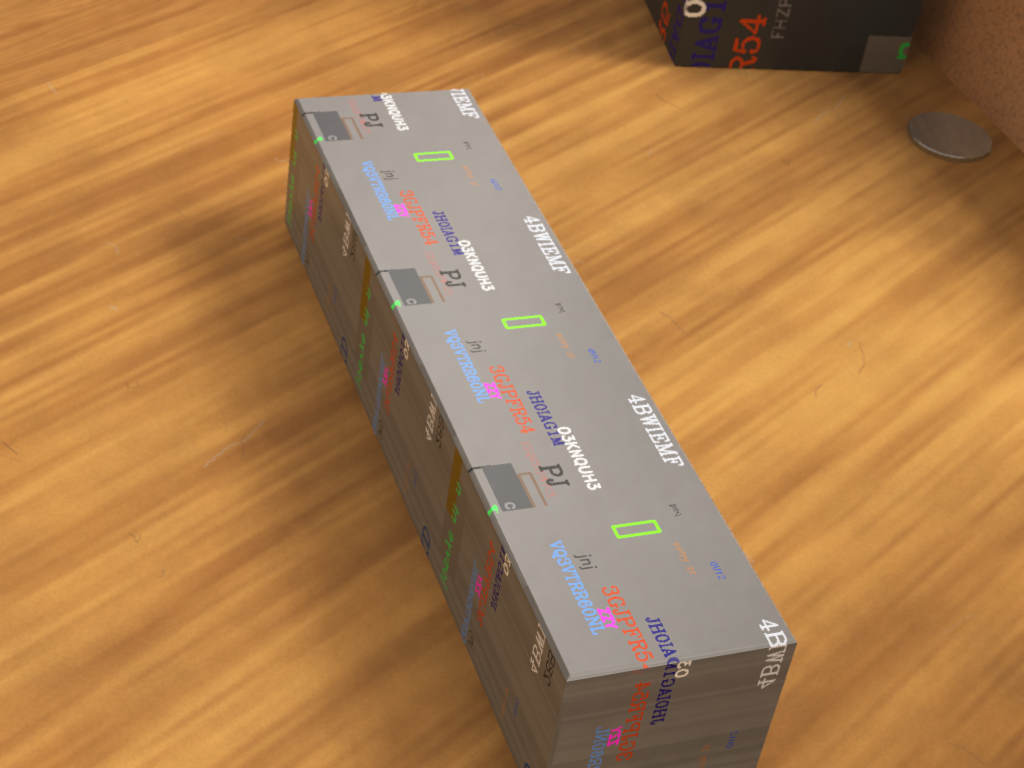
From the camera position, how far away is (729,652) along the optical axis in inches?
13.88

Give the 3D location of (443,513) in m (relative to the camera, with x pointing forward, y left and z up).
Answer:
(0.399, 0.014, -0.027)

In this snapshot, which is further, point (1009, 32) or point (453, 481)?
point (1009, 32)

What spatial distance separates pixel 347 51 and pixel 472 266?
0.539 feet

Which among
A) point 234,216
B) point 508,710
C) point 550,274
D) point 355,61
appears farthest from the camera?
point 355,61

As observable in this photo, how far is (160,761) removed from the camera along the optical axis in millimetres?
363

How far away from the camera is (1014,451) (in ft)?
1.54

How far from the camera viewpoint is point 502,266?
435mm

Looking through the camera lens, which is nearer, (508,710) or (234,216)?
(508,710)

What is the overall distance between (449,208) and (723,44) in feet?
0.57

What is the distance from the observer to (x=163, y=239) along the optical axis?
0.49 m

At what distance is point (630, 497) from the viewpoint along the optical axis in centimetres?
38.1

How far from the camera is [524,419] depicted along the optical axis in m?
0.40

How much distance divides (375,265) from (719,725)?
0.428 ft

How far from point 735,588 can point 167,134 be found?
237 mm

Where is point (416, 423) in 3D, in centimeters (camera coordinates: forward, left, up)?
(41.1, 2.0, -0.8)

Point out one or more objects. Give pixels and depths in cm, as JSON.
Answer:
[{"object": "box", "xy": [528, 448], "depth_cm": 38.8}]

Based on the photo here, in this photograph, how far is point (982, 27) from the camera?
1.953ft
